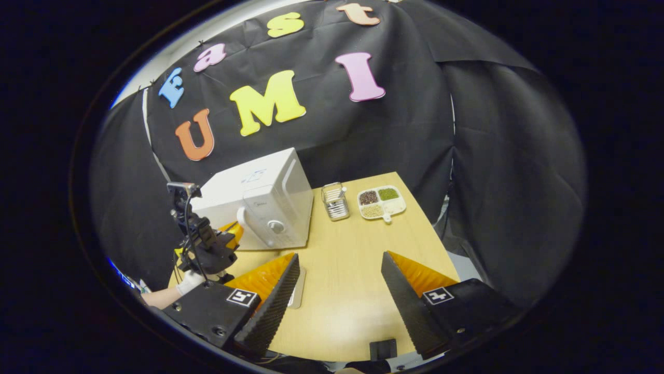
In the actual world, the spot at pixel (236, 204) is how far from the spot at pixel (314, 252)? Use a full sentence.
The segment joining the spot at pixel (236, 204) and the spot at pixel (314, 252) has a length of 0.278 m.
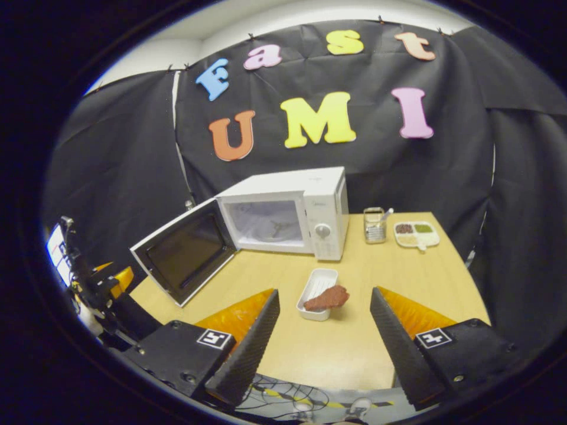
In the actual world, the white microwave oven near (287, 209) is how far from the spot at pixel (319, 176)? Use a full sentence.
The segment joining the white microwave oven near (287, 209) and the spot at pixel (319, 176) has a length of 0.236 m.
